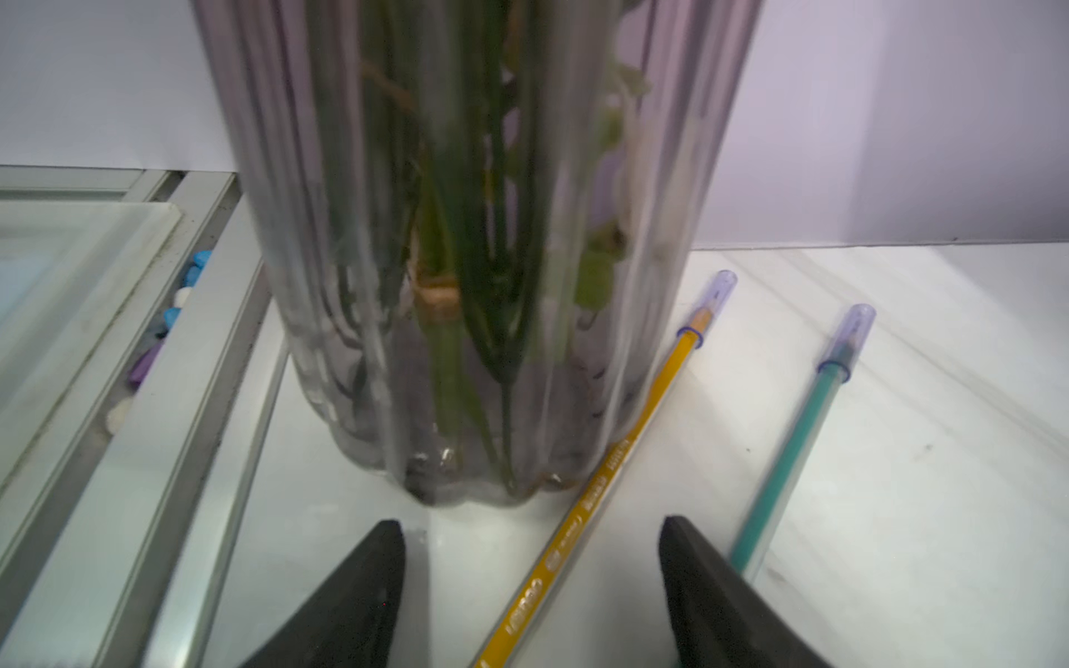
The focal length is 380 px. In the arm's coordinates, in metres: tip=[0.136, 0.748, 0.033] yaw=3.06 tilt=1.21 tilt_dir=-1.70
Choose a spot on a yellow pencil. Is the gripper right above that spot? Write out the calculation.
Yellow pencil: at (547, 569)
Going straight down, the gripper lands at: (525, 550)
Offset right in the image ≈ 0.005 m
Offset up in the image ≈ -0.004 m
Image right, in the arm's axes = (cos(yaw), sin(yaw)) = (cos(3.06), sin(3.06)) = (-0.997, 0.082)
Image up, in the arm's axes = (-sin(yaw), cos(yaw)) = (-0.082, -0.997)
Move = offset right × image right + offset up × image up = 0.005 × (-0.997, 0.082) + (-0.004) × (-0.082, -0.997) = (-0.005, 0.004) m
New position = tip + move = (0.136, 0.748) + (-0.005, 0.004) = (0.131, 0.752) m
Length of the move = √((-0.005)² + 0.004²) = 0.006 m
Lined up (within 0.02 m)? 0.006 < 0.02, so yes
